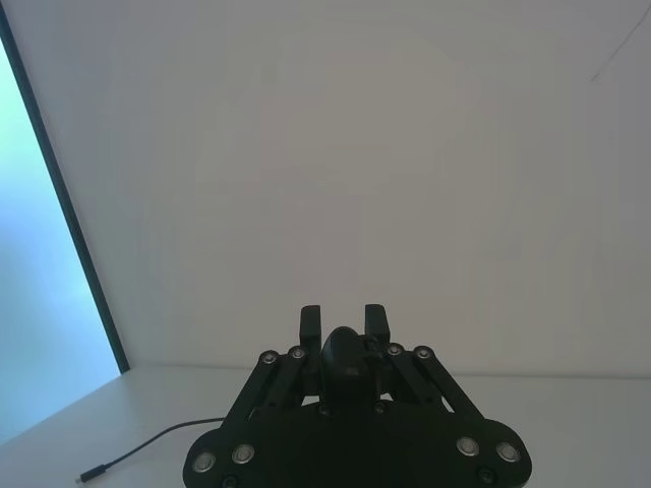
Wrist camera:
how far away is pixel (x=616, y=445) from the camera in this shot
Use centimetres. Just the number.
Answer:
40.1
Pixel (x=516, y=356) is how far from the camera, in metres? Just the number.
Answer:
0.555
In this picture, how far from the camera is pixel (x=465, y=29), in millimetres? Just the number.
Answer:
472
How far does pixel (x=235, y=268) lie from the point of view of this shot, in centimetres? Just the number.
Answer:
71.4
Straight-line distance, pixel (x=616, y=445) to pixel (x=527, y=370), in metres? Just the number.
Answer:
0.155
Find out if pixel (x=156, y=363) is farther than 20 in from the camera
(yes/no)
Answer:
Yes.
